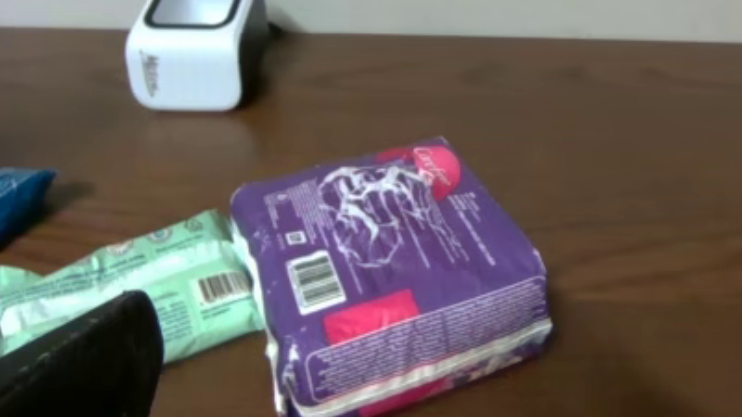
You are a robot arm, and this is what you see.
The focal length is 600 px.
Operator: Say the green packet seen at (182, 262) is blown rightward. Does it drift toward the middle or the edge of the image?
Robot: the middle
Operator: If the camera photo were rotated 360 degrees, which side of the purple pack would the green packet seen at (182, 262) appear on: left or right?
Robot: left
